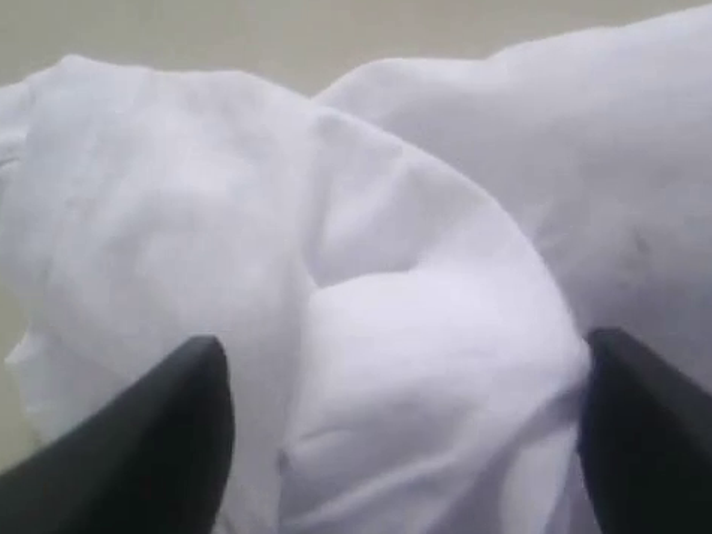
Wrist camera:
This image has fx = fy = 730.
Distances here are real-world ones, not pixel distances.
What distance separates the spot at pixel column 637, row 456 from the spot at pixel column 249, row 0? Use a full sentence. The segment joining the spot at pixel column 637, row 456 and the spot at pixel column 249, row 0 has a length of 0.187 m.
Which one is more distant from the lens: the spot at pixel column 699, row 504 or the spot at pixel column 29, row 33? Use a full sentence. Between the spot at pixel column 29, row 33 and the spot at pixel column 699, row 504, the one that lies farther from the camera is the spot at pixel column 29, row 33.
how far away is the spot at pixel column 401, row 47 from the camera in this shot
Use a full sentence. The image puts the spot at pixel column 401, row 47 at a depth of 0.202 m.
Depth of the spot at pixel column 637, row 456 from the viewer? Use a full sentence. The distance from the camera to the spot at pixel column 637, row 456 is 0.086 m.
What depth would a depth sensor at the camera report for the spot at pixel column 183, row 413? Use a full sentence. The camera sees the spot at pixel column 183, row 413 at a depth of 0.103 m.
